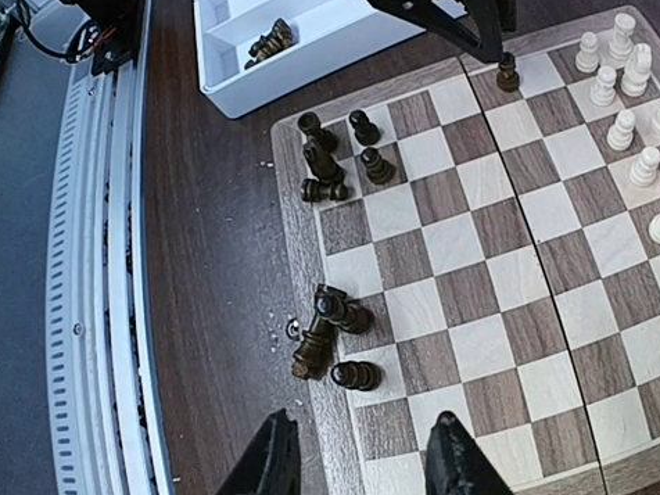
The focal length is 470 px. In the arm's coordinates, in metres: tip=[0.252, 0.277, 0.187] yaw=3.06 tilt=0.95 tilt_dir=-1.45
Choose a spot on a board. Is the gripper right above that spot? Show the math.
Board: at (510, 275)
Going straight down, the gripper lands at: (446, 421)
Gap right in the picture ≈ 0.043 m
Gap up in the picture ≈ 0.075 m
Picture right, in the arm's axes = (cos(yaw), sin(yaw)) = (cos(3.06), sin(3.06)) = (-0.997, 0.082)
Picture up, in the arm's axes = (-sin(yaw), cos(yaw)) = (-0.082, -0.997)
Move = gap right × picture right + gap up × picture up = 0.043 × (-0.997, 0.082) + 0.075 × (-0.082, -0.997) = (-0.049, -0.071) m
New position = tip + move = (0.252, 0.277) + (-0.049, -0.071) = (0.203, 0.206) m
Distance to move = √((-0.049)² + (-0.071)²) = 0.086 m
Lined up (within 0.02 m)? 0.086 ≥ 0.02, so no
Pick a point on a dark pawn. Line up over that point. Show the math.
Dark pawn: at (363, 377)
Going straight down, the gripper lands at: (446, 421)
Gap right in the picture ≈ -0.035 m
Gap up in the picture ≈ 0.024 m
Picture right, in the arm's axes = (cos(yaw), sin(yaw)) = (cos(3.06), sin(3.06)) = (-0.997, 0.082)
Picture up, in the arm's axes = (-sin(yaw), cos(yaw)) = (-0.082, -0.997)
Move = gap right × picture right + gap up × picture up = -0.035 × (-0.997, 0.082) + 0.024 × (-0.082, -0.997) = (0.033, -0.027) m
New position = tip + move = (0.252, 0.277) + (0.033, -0.027) = (0.285, 0.250) m
Distance to move = √(0.033² + (-0.027)²) = 0.043 m
Lined up already (within 0.02 m)? 0.043 ≥ 0.02, so no
